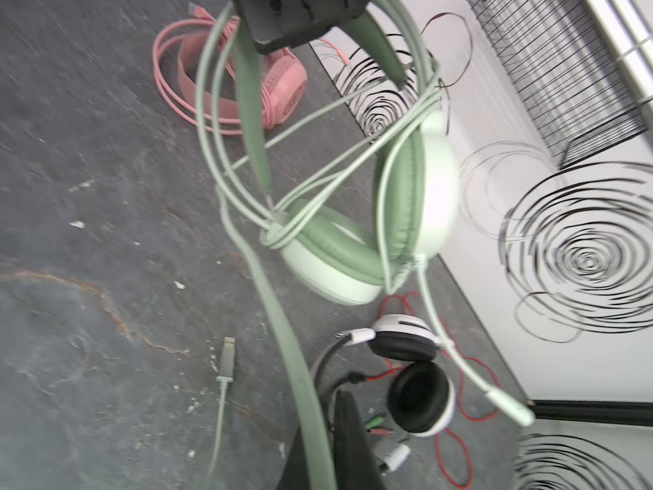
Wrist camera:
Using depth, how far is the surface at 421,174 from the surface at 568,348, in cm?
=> ~70 cm
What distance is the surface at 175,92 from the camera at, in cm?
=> ~43 cm
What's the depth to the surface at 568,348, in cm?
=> ~63 cm
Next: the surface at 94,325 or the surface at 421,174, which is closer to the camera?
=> the surface at 421,174
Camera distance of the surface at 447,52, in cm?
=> ~57 cm
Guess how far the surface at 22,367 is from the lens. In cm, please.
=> ~25 cm
